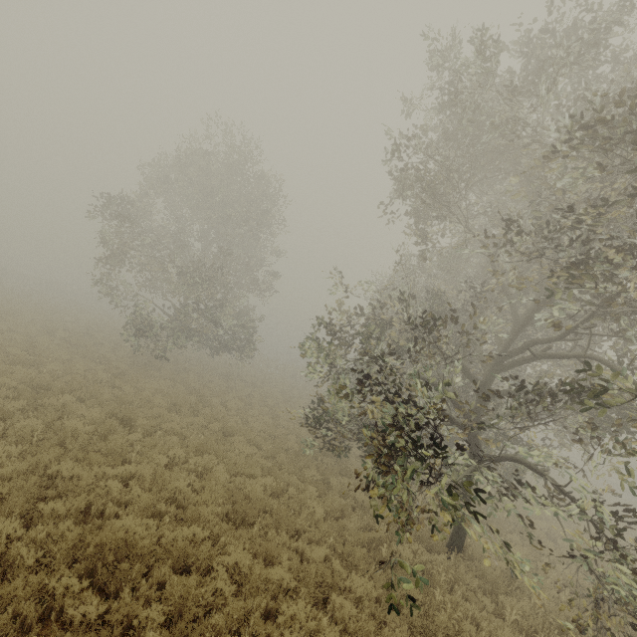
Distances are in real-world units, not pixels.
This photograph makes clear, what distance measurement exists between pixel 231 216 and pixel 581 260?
59.8 ft

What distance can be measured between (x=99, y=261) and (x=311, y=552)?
1979 centimetres

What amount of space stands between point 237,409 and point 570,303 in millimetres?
15123

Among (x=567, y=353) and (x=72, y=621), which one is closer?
(x=72, y=621)

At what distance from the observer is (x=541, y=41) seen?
27.8ft

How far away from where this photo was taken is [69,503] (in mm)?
6121

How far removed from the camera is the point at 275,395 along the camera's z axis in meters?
24.2

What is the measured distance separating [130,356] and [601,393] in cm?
2230

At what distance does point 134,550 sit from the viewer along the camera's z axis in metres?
5.49

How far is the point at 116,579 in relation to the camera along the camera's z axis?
5086 millimetres

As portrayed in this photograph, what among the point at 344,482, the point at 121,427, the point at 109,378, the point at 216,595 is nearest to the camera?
the point at 216,595

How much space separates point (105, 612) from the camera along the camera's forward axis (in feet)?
15.5

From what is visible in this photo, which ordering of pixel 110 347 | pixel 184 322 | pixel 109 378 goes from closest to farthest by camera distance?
pixel 109 378 < pixel 184 322 < pixel 110 347

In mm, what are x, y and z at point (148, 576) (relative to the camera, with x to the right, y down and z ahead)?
(-2953, 4495, 5543)

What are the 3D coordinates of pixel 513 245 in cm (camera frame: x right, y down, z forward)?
(416, -157, 682)

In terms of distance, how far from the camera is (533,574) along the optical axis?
5.37m

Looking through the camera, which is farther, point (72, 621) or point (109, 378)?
point (109, 378)

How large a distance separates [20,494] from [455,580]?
1009cm

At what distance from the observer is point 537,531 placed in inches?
523

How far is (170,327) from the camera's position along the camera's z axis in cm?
2034

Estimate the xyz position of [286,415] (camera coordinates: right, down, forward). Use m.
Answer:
(-1.91, 5.72, 18.78)
